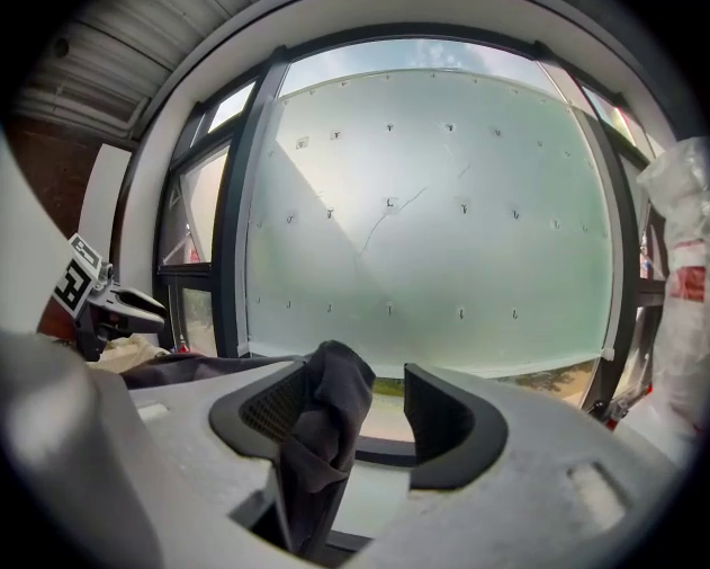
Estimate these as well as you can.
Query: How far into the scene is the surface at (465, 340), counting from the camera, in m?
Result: 0.433 m
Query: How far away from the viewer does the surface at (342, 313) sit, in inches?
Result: 20.4 in
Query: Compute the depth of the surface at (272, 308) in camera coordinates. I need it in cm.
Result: 58.8 cm
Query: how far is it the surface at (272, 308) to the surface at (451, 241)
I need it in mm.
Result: 631 mm
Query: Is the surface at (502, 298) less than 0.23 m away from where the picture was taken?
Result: No
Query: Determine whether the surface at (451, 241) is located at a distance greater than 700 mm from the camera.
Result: No
